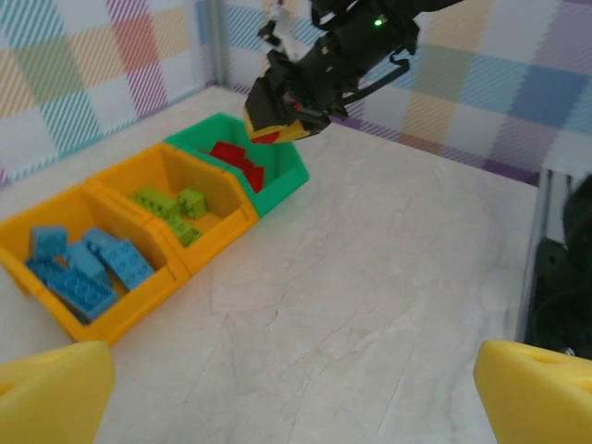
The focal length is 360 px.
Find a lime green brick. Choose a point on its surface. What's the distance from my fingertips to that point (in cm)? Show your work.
Where the fingertips would meet: pixel (293, 360), depth ≈ 9.3 cm
Lime green brick: pixel (191, 201), depth ≈ 48.6 cm
Forward = object depth − fingertip depth = 48.6 − 9.3 = 39.3 cm
Right of the fingertips ≈ -13.3 cm
Down from the fingertips ≈ -6.5 cm
Distance = √(forward² + right² + down²) = √(39.3² + (-13.3)² + (-6.5)²) = 42.0 cm
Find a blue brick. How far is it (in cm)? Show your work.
Position in the image: (124, 259)
Opposite edges: (114, 272), (138, 252)
Span in the image = √((138 − 114)² + (272 − 252)²) = 31 px
Physical span ≈ 3.2 cm
Distance from the camera = focal length × physical span ÷ span in the image = 360 × 3.2 ÷ 31 = 37.2 cm
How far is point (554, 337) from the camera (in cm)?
38.0
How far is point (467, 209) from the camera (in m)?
0.56
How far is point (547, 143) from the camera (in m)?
0.63
